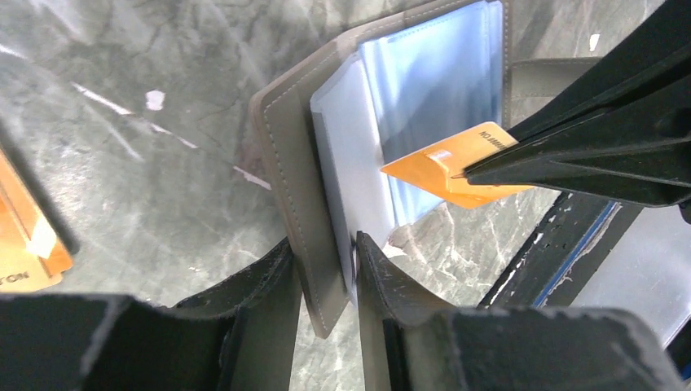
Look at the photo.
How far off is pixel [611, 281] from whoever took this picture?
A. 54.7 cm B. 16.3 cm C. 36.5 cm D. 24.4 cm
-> C. 36.5 cm
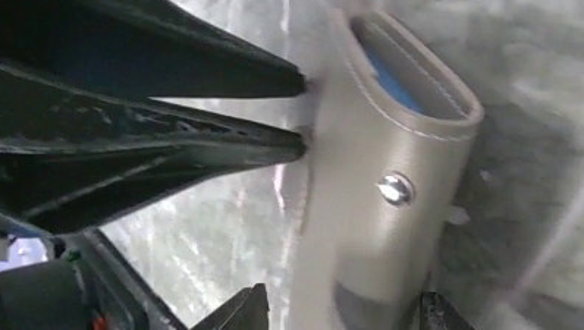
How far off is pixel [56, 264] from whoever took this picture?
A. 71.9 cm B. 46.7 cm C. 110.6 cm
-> B. 46.7 cm
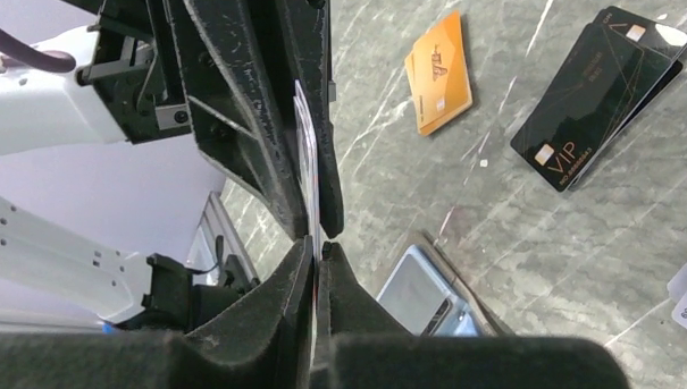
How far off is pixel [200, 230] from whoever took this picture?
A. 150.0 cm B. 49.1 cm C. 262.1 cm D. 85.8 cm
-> D. 85.8 cm
